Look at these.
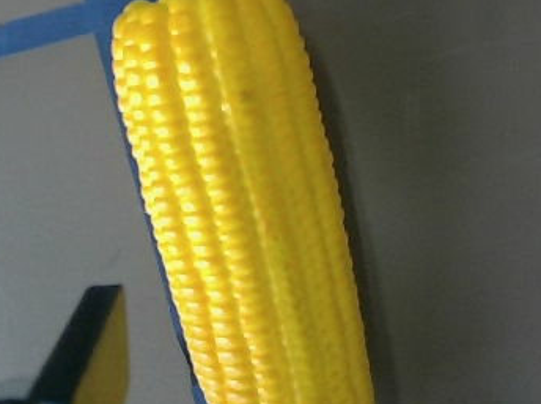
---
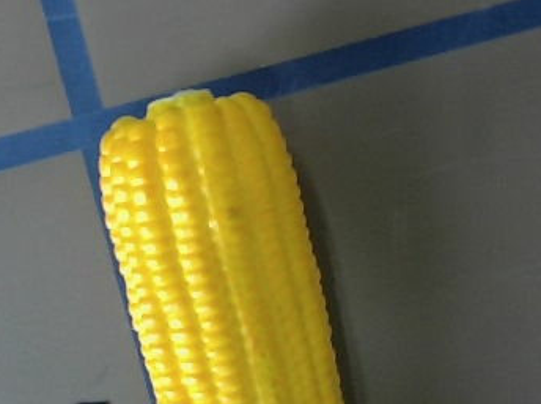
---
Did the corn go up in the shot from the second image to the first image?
yes
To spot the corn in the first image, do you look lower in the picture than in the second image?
no
